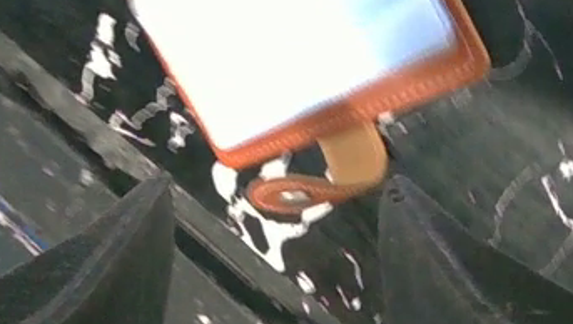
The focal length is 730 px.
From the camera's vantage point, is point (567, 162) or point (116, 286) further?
point (567, 162)

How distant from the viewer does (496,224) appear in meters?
0.210

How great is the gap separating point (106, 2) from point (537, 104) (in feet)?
0.492

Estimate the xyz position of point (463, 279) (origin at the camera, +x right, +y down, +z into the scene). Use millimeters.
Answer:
(22, 15, 92)

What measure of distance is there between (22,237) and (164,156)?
0.119m

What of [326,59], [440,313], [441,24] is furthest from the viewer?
[326,59]

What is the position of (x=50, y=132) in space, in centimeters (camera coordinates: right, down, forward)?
(-10.2, -1.3, 31.3)

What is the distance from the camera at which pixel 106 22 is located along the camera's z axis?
0.257m

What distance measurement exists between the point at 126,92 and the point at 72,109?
0.040 metres

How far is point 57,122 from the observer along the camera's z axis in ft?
1.013

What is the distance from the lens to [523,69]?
18.4 centimetres

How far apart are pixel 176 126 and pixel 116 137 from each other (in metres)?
0.038

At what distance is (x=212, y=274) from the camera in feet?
0.969

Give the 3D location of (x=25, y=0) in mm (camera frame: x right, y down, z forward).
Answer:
(-101, -62, 274)

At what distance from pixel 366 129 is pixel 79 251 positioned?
12.2cm

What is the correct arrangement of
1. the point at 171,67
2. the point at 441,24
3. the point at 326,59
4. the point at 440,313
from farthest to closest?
1. the point at 171,67
2. the point at 326,59
3. the point at 441,24
4. the point at 440,313

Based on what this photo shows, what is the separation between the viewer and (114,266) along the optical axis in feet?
0.318

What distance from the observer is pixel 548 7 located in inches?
6.82

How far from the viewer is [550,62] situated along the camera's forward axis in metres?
0.179

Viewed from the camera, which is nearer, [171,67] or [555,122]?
[555,122]

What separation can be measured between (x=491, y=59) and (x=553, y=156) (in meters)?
0.030

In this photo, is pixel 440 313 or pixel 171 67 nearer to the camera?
pixel 440 313

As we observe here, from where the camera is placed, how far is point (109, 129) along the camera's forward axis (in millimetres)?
287
